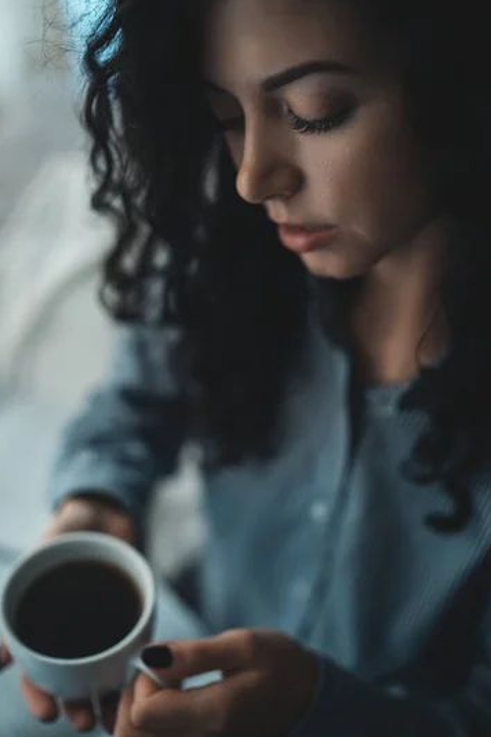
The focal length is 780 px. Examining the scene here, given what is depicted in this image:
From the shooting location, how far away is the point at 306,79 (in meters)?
0.47

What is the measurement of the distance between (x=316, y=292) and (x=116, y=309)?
0.22m

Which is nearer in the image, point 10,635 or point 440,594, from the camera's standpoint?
point 10,635

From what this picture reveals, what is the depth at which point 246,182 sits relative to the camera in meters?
0.52

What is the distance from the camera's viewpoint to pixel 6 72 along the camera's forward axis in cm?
215

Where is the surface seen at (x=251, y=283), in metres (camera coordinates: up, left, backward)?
(0.08, -0.01, -0.75)

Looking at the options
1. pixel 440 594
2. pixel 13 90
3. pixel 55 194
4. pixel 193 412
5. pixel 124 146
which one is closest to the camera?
pixel 124 146

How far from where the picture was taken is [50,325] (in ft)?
3.82

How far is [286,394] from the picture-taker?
794mm

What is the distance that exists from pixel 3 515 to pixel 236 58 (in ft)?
2.27

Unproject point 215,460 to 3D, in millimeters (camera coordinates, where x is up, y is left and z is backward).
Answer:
(-96, 31, -819)

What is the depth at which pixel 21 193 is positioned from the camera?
1395 mm

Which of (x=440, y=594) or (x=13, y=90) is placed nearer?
(x=440, y=594)

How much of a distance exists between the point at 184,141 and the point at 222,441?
0.33 meters

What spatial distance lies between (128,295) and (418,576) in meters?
0.39

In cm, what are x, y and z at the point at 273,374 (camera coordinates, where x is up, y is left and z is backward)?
(-1, -3, -79)

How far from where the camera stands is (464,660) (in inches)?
29.6

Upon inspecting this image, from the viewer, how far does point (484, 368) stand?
0.63 m

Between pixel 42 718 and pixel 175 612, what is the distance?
0.75 feet

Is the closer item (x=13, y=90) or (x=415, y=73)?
(x=415, y=73)

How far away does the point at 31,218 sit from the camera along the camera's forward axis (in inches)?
50.3

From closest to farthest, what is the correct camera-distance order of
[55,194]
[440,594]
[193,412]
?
[440,594], [193,412], [55,194]

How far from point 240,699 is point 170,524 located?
0.44m
